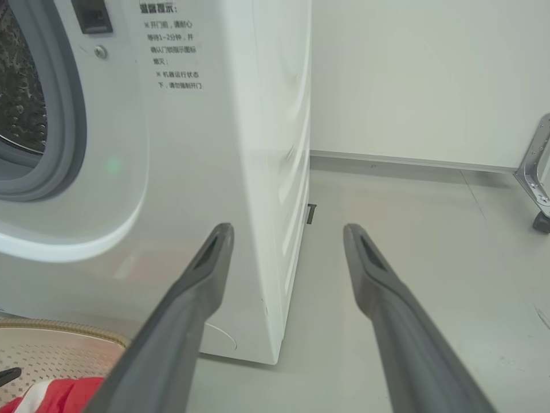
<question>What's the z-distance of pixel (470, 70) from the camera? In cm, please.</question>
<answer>61.3 centimetres.</answer>
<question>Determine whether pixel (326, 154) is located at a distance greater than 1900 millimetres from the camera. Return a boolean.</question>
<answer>False</answer>
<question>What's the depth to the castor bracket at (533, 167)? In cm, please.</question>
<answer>69.4 centimetres.</answer>
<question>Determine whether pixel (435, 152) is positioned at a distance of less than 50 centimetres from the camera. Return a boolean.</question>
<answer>False</answer>
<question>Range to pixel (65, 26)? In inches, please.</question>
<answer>7.5 inches.</answer>
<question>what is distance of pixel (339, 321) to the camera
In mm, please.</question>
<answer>488 millimetres.</answer>
